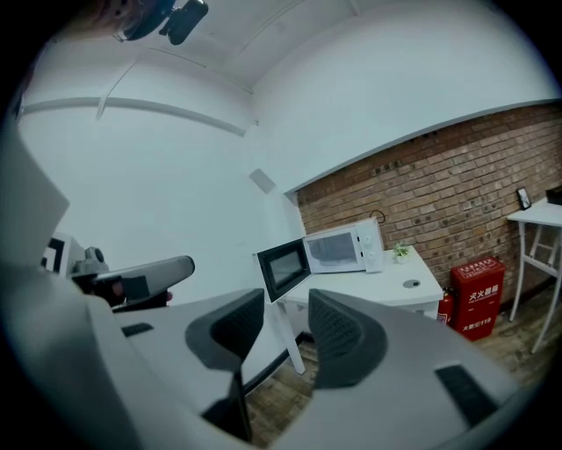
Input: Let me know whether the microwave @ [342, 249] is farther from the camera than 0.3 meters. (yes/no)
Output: yes
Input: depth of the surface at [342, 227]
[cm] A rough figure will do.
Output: 65 centimeters
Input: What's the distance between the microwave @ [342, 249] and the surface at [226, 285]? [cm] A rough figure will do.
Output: 72 centimeters
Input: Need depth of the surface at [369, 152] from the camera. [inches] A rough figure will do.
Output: 28 inches
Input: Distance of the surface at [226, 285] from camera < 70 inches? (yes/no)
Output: yes
